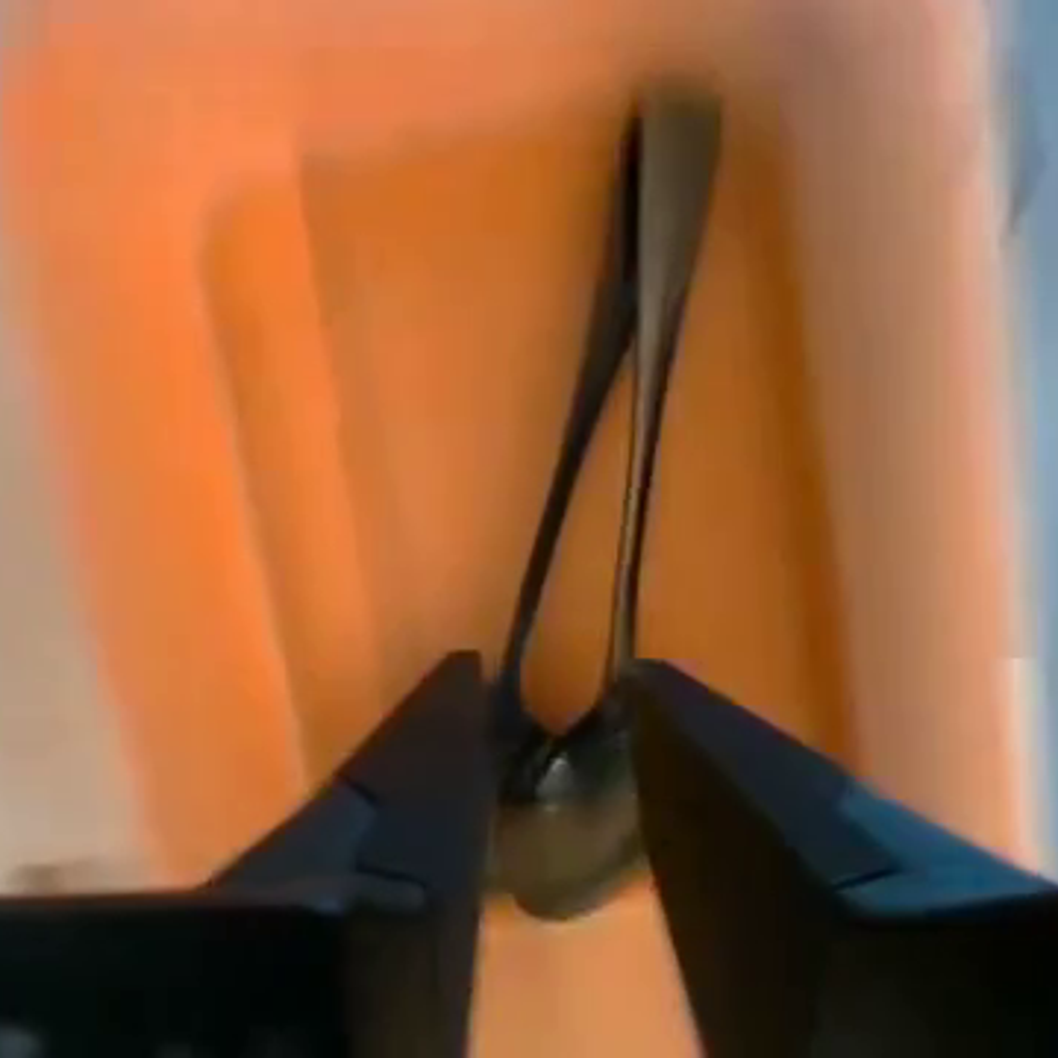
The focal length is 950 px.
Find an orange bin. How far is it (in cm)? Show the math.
Position in the image: (307, 174)
Opposite edges: (56, 444), (1008, 414)
Size in pixels = √((1008 − 56)² + (444 − 414)²) = 952 px
Physical size ≈ 17.5 cm
Distance = focal length × physical size / size in pixels = 950 × 17.5 / 952 = 17.5 cm
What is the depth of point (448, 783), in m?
0.072
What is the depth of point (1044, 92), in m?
0.191
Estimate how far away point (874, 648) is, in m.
0.181
